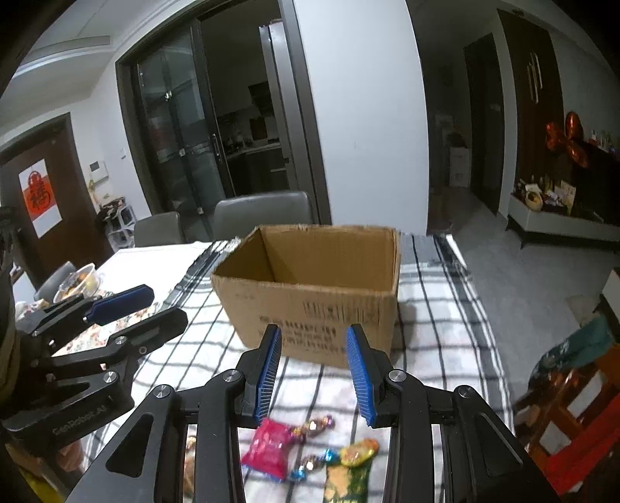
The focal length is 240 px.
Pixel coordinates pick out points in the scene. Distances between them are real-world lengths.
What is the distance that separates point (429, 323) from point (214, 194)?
1.731m

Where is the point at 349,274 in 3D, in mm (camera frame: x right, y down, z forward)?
(58, 13, 390)

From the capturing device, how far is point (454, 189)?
9.147 ft

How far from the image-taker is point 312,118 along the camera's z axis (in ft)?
3.636

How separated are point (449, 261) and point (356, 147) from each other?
93.6 cm

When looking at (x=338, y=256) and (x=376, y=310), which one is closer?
(x=376, y=310)

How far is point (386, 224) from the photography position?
1.402m

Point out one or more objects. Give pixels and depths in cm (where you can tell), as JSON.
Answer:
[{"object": "checked cloth", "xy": [446, 310], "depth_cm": 36.9}, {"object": "green packet", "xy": [347, 478]}]

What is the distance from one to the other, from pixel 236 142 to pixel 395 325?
3878 millimetres

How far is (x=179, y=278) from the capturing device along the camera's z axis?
0.600 meters

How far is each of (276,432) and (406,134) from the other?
132.3 cm

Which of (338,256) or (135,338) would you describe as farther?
(338,256)

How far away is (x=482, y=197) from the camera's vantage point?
2386 millimetres

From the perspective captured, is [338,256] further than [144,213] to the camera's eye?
No

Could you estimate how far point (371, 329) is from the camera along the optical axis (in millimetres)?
243

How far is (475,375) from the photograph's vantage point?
25.6 centimetres

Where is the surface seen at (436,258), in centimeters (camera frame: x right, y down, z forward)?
(27.8, -1.9, 49.4)

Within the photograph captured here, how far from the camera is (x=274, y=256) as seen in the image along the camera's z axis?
0.424m
